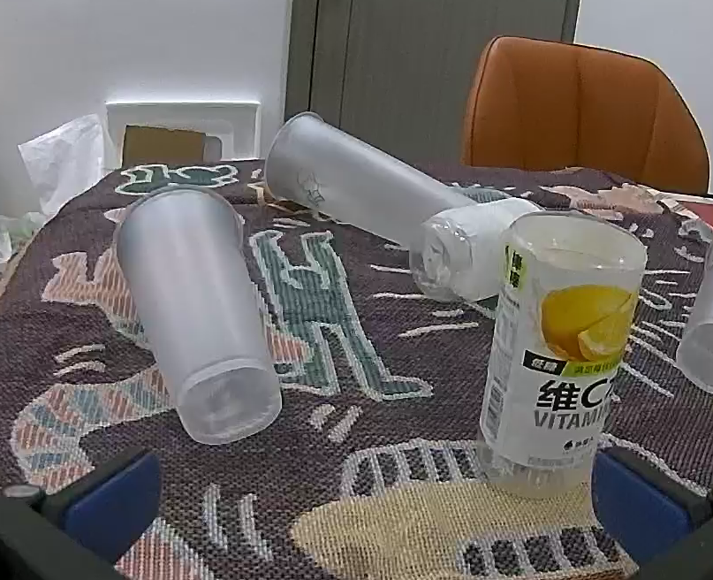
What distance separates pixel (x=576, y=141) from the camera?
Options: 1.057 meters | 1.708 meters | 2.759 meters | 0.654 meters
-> 1.057 meters
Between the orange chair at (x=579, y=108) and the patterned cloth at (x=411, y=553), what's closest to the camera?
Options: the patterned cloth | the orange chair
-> the patterned cloth
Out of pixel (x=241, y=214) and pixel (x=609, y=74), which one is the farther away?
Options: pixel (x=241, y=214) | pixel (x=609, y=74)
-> pixel (x=609, y=74)
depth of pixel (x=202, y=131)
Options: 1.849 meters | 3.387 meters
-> 1.849 meters
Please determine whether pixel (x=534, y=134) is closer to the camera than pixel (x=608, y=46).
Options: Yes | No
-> Yes
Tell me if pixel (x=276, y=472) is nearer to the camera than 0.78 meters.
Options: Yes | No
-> Yes
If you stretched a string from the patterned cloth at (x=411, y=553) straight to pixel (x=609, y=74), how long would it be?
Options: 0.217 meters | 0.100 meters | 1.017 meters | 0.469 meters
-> 1.017 meters
